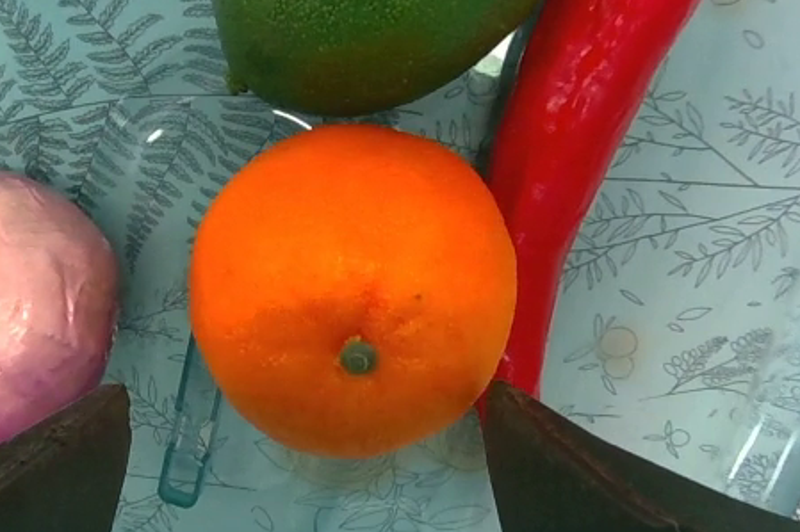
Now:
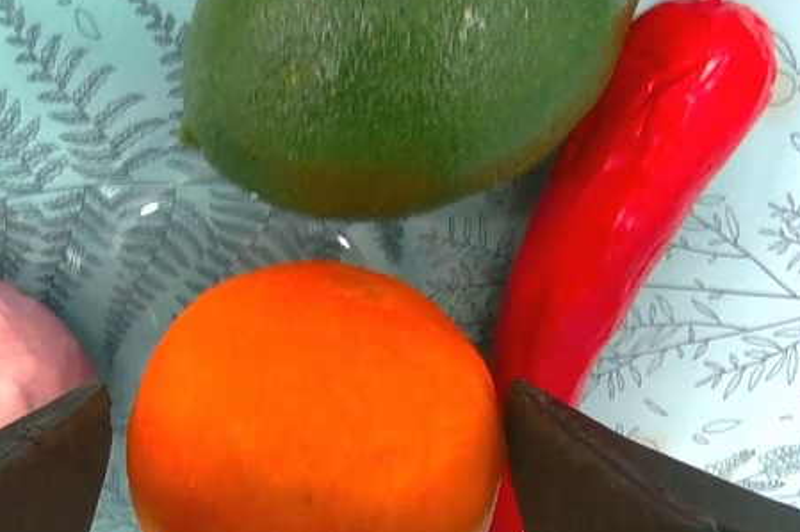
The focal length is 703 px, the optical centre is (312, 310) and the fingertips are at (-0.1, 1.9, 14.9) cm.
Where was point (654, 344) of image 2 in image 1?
[628, 234]
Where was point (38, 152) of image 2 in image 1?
[68, 70]
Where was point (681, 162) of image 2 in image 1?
[632, 34]
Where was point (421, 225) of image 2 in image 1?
[412, 122]
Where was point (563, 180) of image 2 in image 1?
[533, 64]
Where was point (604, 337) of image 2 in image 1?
[576, 211]
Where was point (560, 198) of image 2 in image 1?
[530, 80]
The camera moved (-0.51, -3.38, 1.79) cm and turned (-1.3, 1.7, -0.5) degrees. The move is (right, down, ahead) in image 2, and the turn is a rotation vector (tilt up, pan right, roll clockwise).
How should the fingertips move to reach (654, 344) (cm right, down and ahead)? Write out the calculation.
Same point in image 1: (628, 234)
Lens distortion: small
Without the rotation = (628, 234) rotated by (1.3, -1.7, 0.5) degrees = (605, 222)
Parallax in y = 222 − 344 = -122 px
Pixels from centre = 222 − 310 = -88 px
Depth = (focal length × move down − pixels from centre × move ahead) ÷ parallax = (703 × (-3.38) − (-88) × 1.79) ÷ (-122) = (-2376.14 − (-157.52)) ÷ (-122) = -2218.62 ÷ (-122) = 18.2 cm
Right of the camera = (x − centre x) × depth ÷ focal length = (654 − 312) × 18.2 ÷ 703 = 8.9 cm
Down from the camera = (y − centre y) × depth ÷ focal length = (344 − 310) × 18.2 ÷ 703 = 0.9 cm
Offset = (right, down, depth) − fingertips = (8.9, 0.9, 18.2) − (-0.1, 1.9, 14.9) = (9.0, -1.0, 3.3) cm
Would closing now pinch that exact spot? no
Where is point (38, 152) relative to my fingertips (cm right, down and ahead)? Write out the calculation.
Same point in image 1: (68, 70)
Lens distortion: small
Without the rotation = (68, 70) rotated by (1.3, -1.7, 0.5) degrees = (44, 47)
Parallax in y = 47 − 152 = -105 px
Pixels from centre = 47 − 310 = -263 px
Depth = (focal length × move down − pixels from centre × move ahead) ÷ parallax = (703 × (-3.38) − (-263) × 1.79) ÷ (-105) = (-2376.14 − (-470.77)) ÷ (-105) = -1905.37 ÷ (-105) = 18.1 cm
Right of the camera = (x − centre x) × depth ÷ focal length = (38 − 312) × 18.1 ÷ 703 = -7.1 cm
Down from the camera = (y − centre y) × depth ÷ focal length = (152 − 310) × 18.1 ÷ 703 = -4.1 cm
Offset = (right, down, depth) − fingertips = (-7.1, -4.1, 18.1) − (-0.1, 1.9, 14.9) = (-7.0, -6.0, 3.2) cm
Would closing now pinch that exact spot? no
